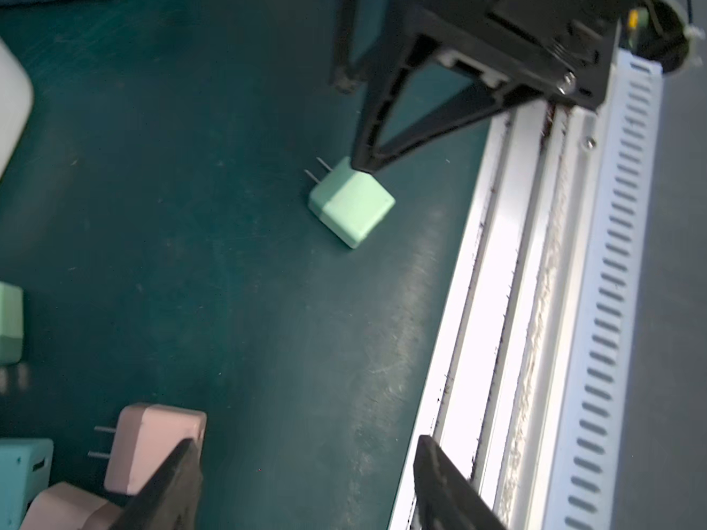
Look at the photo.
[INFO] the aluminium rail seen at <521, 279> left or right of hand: right
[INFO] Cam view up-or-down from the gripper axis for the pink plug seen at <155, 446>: down
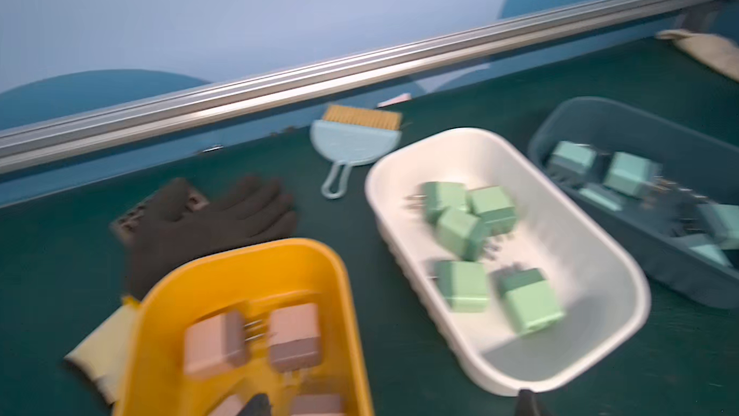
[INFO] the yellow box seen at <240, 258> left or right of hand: left
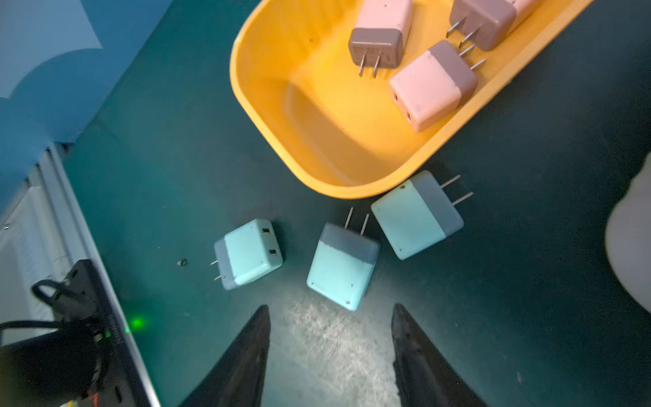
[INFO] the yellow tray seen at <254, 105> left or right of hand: left
